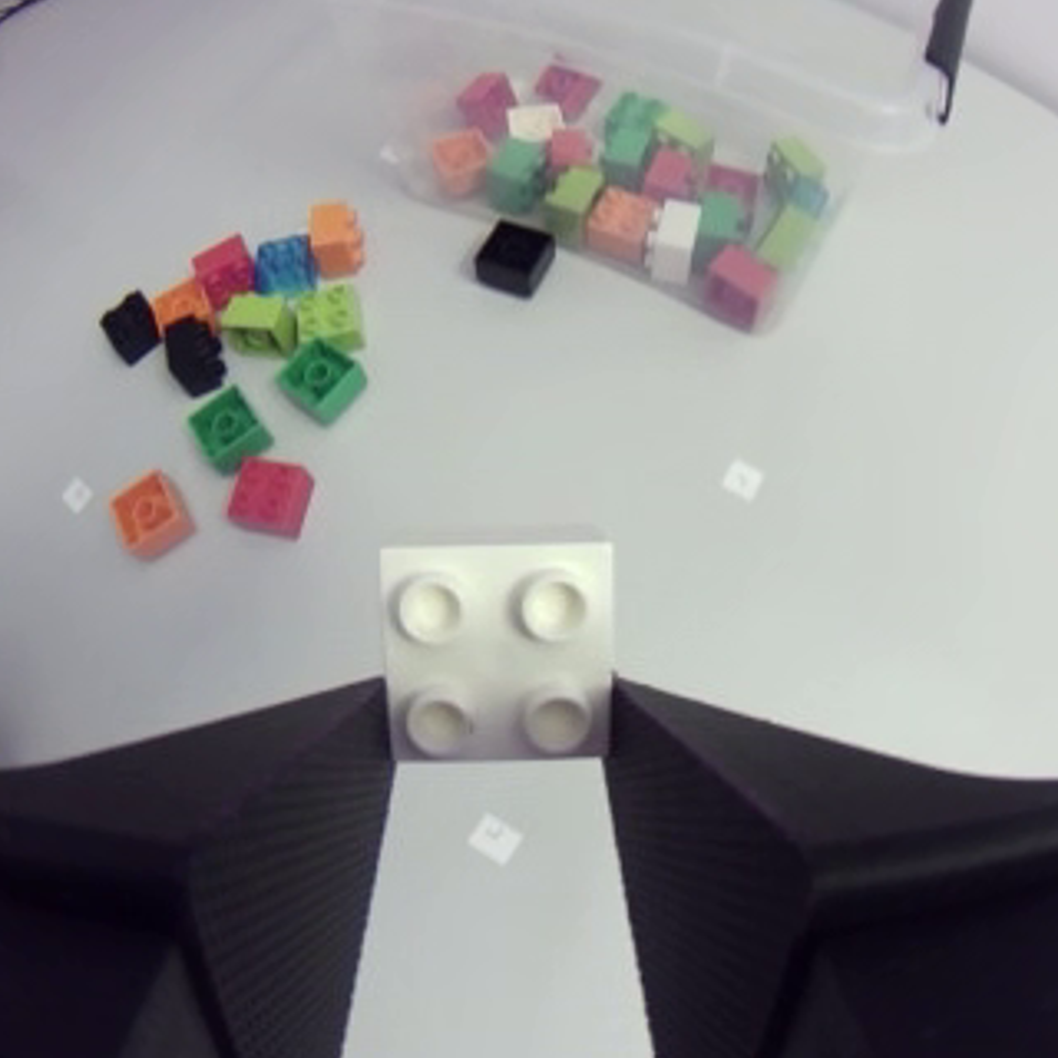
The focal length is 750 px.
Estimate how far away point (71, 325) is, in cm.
41.4
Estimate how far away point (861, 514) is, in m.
0.328
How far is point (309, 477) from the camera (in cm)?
34.7
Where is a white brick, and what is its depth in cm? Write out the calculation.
Pixel: (507, 619)
Edge pixels: (383, 655), (611, 648)
Size in the image = sqrt((611 - 383)^2 + (655 - 648)^2) = 228 px
Real size ≈ 3.0 cm
Distance from the camera = focal length * real size / size in the image = 750 * 3.0 / 228 = 9.9 cm
